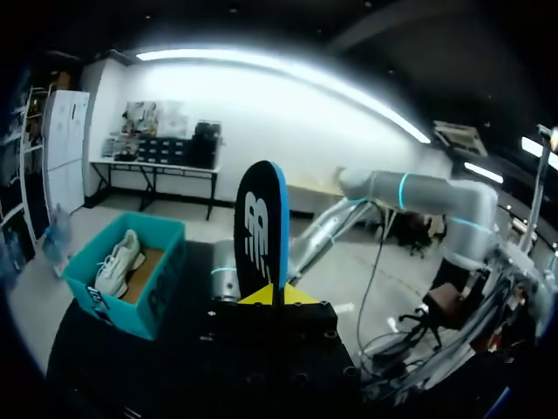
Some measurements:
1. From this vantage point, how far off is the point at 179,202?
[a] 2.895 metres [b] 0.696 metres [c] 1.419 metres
[a] 2.895 metres
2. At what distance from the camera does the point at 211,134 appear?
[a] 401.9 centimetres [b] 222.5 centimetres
[b] 222.5 centimetres
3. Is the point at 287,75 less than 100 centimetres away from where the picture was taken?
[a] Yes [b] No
[b] No
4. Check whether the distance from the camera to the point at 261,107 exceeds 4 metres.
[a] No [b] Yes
[a] No
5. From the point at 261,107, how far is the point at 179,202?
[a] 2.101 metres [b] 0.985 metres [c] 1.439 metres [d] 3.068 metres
[a] 2.101 metres
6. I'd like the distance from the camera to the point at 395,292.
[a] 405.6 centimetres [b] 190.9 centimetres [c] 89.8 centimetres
[b] 190.9 centimetres
